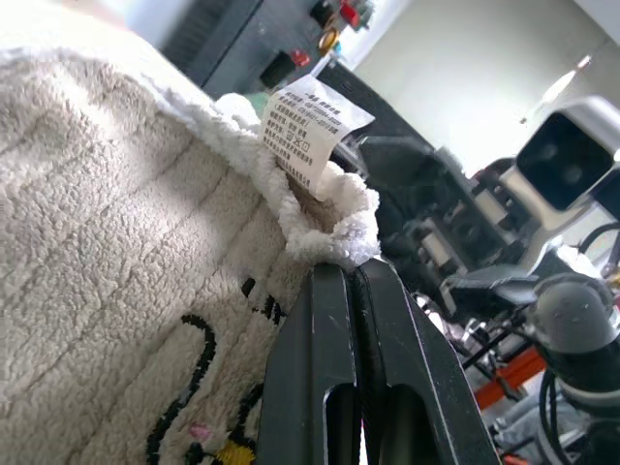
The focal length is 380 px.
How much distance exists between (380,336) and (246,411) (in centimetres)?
3.8

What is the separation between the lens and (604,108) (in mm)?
174

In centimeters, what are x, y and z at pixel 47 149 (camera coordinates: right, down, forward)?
(-6.0, -2.0, 8.6)

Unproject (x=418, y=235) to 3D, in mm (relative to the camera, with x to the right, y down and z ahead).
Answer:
(58, 0, 206)

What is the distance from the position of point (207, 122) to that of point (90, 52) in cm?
3.5

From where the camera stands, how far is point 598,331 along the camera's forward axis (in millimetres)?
265

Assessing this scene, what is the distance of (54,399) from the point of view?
0.07 metres

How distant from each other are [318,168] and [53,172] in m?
0.06

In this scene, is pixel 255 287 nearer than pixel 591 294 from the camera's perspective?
Yes

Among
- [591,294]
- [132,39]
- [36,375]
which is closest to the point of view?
[36,375]

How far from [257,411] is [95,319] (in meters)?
0.04

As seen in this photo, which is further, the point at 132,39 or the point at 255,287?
the point at 132,39

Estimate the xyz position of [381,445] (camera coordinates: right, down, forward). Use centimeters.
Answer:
(1.2, 3.4, 6.1)

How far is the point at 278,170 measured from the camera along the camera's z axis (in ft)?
0.35

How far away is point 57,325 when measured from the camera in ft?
0.25

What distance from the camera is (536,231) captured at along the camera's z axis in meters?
0.19

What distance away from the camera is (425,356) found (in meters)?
0.06

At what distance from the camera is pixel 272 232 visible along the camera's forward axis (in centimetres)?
10.5

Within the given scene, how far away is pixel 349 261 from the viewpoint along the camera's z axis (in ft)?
0.28

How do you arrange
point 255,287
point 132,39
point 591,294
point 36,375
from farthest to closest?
point 132,39 → point 591,294 → point 255,287 → point 36,375

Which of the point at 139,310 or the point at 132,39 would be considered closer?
the point at 139,310

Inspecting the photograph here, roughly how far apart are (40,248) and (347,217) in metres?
0.07
